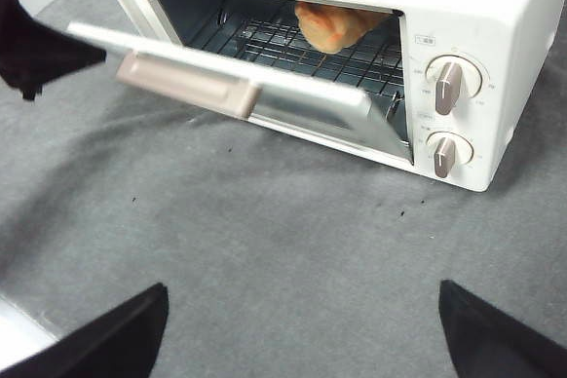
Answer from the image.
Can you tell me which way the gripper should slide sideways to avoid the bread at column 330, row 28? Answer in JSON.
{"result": "left"}
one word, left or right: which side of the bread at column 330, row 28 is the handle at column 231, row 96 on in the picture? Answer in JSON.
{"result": "left"}
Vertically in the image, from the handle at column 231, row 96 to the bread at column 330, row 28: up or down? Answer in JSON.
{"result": "up"}
